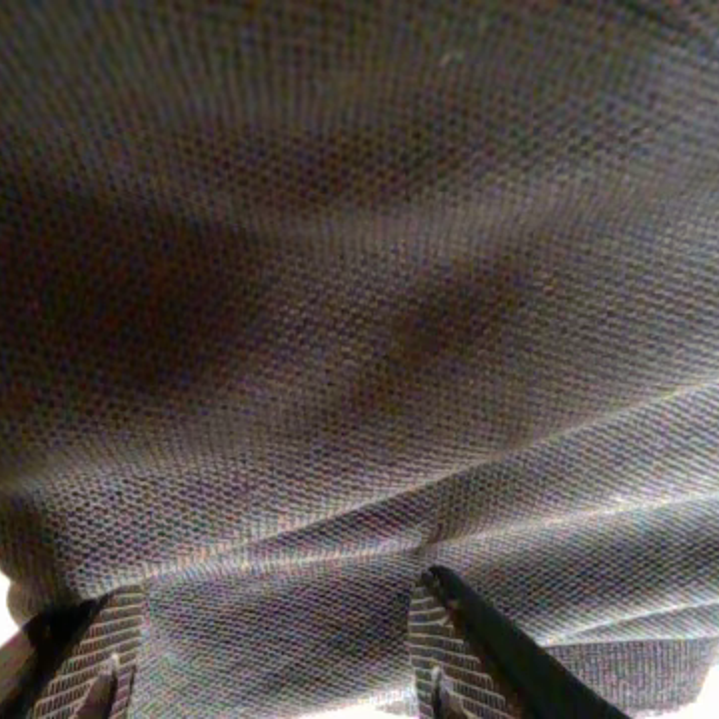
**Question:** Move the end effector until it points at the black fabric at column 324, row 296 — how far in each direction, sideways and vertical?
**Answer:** Right by 0.5 cm, then up by 5.0 cm.

